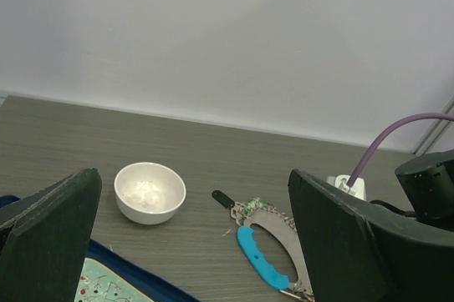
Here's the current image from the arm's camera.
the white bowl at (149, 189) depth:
21 inches
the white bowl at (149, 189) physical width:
4 inches
